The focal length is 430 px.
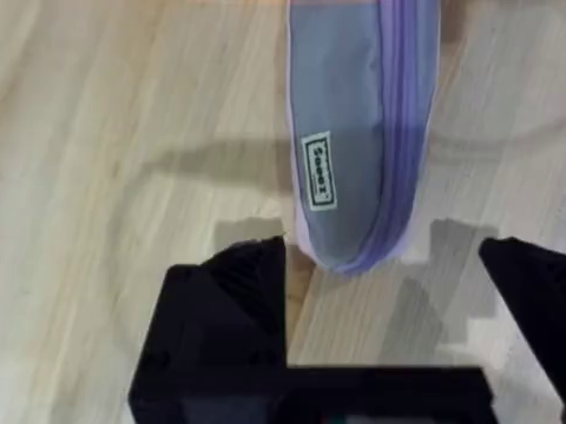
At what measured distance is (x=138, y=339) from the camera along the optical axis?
0.939ft

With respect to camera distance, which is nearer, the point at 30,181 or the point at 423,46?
the point at 423,46

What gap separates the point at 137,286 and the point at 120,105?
12.1cm

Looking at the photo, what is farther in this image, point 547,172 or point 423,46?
point 547,172

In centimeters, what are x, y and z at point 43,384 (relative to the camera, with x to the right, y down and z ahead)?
(-16.1, 11.6, 28.9)

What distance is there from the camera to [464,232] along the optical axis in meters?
0.277

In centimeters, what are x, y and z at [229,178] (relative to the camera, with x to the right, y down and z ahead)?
(-3.5, -2.2, 28.3)

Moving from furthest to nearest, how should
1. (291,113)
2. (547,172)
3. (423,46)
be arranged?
1. (547,172)
2. (291,113)
3. (423,46)

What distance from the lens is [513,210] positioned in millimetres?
276

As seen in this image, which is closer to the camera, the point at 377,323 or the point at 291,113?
the point at 291,113

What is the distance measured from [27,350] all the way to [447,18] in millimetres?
352

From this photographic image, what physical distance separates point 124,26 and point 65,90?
0.188 feet

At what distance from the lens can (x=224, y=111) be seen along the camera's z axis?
282 mm

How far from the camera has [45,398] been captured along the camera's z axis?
0.947 feet

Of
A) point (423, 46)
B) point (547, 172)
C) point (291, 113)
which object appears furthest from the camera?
point (547, 172)

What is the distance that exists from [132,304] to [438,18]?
0.246 meters

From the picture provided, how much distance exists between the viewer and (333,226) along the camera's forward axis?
0.220 metres

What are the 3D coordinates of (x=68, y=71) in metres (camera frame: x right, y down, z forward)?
(-0.142, -0.093, 0.286)

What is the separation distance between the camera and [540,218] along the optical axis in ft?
0.903

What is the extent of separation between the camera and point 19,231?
28.9 centimetres

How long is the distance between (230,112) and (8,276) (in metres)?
0.185

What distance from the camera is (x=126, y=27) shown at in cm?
28.4

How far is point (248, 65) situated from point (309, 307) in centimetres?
16.4
